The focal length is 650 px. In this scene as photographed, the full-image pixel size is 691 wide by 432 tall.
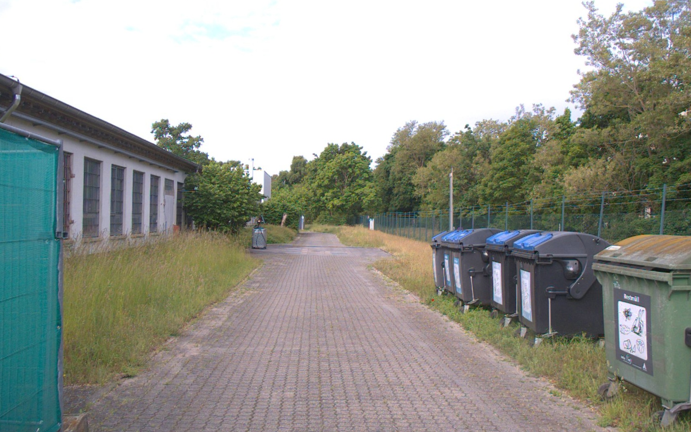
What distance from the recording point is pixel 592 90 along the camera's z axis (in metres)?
39.8

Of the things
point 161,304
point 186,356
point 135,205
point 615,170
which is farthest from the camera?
point 615,170

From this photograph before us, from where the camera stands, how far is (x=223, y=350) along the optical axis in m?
7.92

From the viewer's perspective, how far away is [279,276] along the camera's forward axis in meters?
20.1

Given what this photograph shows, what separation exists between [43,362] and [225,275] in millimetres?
13163

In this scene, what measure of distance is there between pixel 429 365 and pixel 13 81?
33.0ft

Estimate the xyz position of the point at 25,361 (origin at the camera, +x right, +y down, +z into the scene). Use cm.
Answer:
(-184, 79, 373)

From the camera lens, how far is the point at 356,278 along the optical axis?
66.6 feet

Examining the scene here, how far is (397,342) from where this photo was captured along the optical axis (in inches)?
347

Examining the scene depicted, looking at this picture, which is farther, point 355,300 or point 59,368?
point 355,300

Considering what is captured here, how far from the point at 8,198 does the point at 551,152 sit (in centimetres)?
5583

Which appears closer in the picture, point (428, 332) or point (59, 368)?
point (59, 368)

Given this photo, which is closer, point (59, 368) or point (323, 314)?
point (59, 368)

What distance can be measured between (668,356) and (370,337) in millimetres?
4869

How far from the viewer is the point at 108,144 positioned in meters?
20.4

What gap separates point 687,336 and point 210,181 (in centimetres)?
2855

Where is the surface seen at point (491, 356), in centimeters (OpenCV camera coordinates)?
(183, 168, 826)

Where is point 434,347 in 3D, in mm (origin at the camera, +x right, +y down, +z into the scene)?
(1166, 1637, 8597)

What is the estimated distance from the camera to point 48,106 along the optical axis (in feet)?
48.7

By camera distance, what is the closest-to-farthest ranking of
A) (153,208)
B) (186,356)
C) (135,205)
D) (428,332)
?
(186,356), (428,332), (135,205), (153,208)

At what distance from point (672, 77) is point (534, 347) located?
33825 mm

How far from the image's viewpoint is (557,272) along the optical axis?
7.96m

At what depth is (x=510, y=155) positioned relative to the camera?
61697mm
